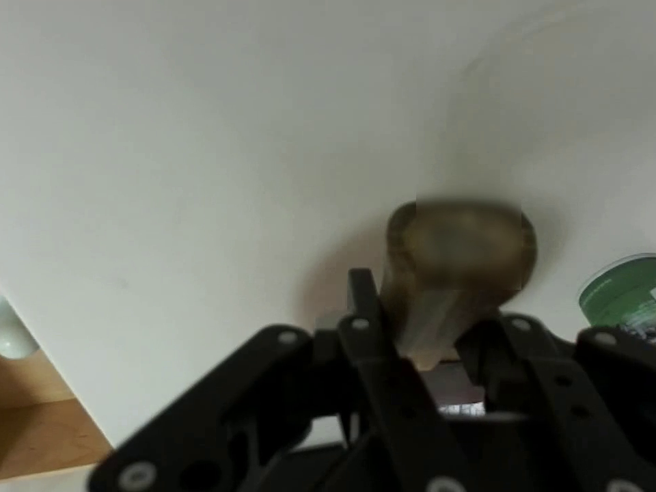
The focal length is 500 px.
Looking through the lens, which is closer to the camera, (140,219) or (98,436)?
(140,219)

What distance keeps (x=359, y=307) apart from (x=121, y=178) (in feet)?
0.45

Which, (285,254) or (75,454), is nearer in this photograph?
(285,254)

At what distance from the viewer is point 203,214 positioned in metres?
0.24

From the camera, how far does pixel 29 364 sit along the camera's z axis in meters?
0.58

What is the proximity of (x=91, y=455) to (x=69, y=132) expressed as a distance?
0.54 m

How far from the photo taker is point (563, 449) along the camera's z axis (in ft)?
0.26

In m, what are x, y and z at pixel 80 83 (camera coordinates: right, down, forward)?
(-0.092, -0.060, 0.185)

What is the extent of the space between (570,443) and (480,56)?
176 millimetres

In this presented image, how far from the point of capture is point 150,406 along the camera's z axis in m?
0.37

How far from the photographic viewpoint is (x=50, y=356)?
303 mm

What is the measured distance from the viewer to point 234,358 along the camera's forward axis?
111 mm

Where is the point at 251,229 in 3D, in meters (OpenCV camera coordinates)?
(-0.040, -0.009, 0.259)

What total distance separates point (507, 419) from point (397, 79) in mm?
156

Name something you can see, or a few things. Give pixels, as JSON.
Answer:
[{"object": "blurred handle", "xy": [457, 249]}]

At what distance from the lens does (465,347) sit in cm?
14.7

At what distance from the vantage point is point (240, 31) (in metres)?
0.18

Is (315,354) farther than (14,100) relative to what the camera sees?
No
